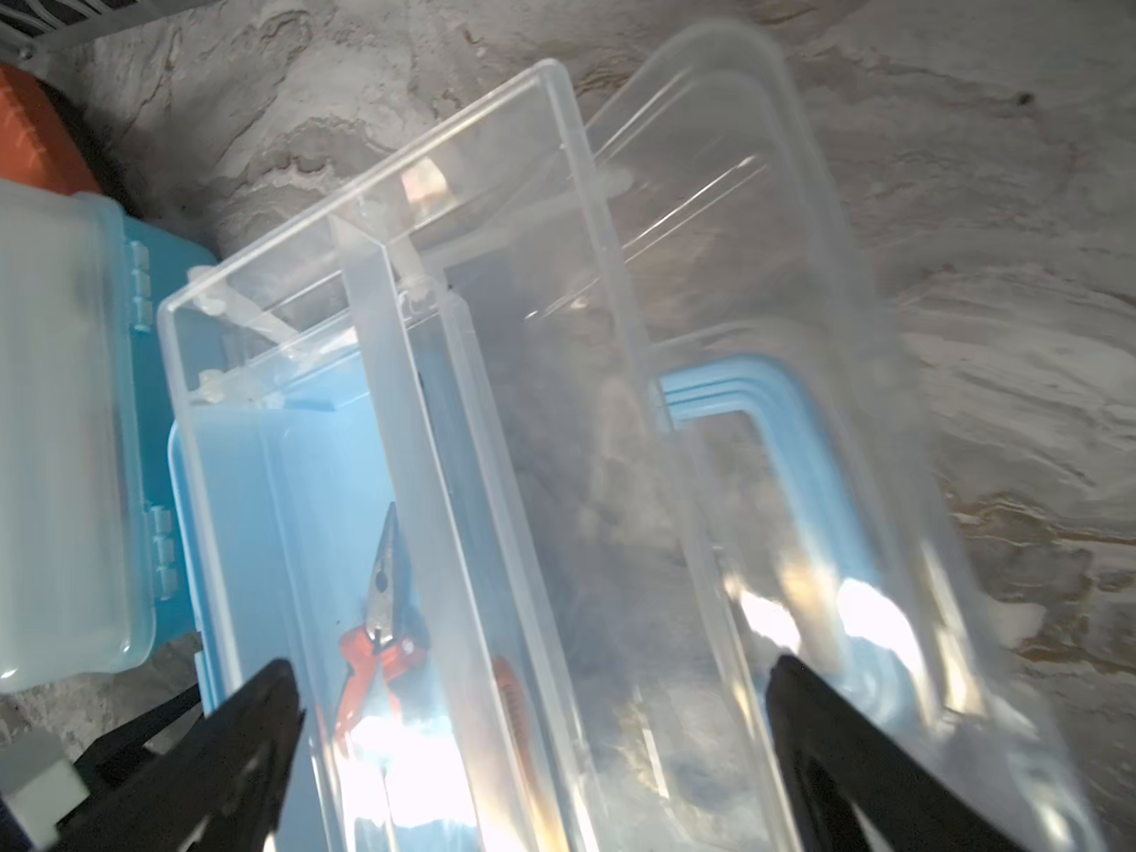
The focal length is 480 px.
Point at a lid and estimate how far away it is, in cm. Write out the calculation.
Location: (18, 581)
Edge pixels: (3, 181), (24, 686)
Size in the image = sqrt((24 - 3)^2 + (686 - 181)^2) = 505 px
Physical size ≈ 25.4 cm
Depth = focal length * physical size / size in the image = 480 * 25.4 / 505 = 24.1 cm
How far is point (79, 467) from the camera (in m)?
0.268
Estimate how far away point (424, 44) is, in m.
0.287
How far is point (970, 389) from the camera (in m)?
0.184
